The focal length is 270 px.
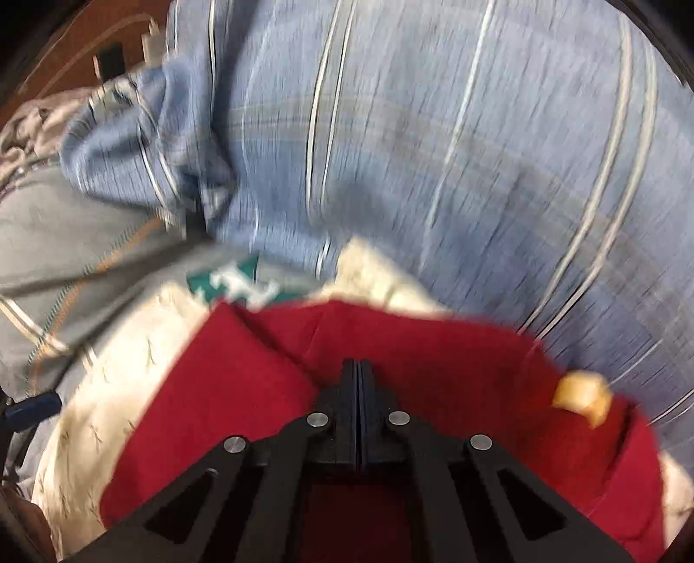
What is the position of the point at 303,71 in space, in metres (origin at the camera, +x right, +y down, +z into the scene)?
(-0.028, -0.132, 0.113)

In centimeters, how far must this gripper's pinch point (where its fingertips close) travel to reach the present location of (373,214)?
8.2

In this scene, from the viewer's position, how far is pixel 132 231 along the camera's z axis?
17.8 cm

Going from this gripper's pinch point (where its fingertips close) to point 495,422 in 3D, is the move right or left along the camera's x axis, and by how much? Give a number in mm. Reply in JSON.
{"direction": "right", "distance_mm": 63}

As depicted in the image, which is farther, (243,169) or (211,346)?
(243,169)

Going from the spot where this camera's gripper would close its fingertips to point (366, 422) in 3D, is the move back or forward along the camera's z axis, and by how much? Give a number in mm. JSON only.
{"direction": "back", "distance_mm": 54}

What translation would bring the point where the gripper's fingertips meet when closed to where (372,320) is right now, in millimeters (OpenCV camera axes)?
(9, -24, 3)

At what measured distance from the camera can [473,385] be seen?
0.11m

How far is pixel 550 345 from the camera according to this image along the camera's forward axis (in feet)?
0.38

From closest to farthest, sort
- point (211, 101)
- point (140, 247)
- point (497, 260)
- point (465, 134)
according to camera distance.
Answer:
point (465, 134)
point (497, 260)
point (211, 101)
point (140, 247)

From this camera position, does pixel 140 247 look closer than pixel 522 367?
No

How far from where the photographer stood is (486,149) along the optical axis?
0.09m

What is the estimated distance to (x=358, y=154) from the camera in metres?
0.12

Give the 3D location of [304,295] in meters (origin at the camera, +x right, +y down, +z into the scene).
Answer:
(-0.030, -0.001, 0.166)

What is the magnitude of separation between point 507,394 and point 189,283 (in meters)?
0.21

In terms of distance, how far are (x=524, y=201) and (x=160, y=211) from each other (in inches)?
10.82

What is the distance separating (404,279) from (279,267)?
91 millimetres

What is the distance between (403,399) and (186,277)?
17.6 cm

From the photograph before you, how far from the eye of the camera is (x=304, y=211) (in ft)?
0.57

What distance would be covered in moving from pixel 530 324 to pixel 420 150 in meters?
0.10

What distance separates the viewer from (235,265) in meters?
0.19

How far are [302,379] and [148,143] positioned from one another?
9.94 inches

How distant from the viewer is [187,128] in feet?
0.51

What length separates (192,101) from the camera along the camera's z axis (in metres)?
0.14

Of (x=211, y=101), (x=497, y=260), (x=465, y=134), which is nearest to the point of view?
(x=465, y=134)

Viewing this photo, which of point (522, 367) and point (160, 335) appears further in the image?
point (160, 335)

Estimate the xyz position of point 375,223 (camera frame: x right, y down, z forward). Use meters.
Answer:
(0.013, -0.040, 0.142)
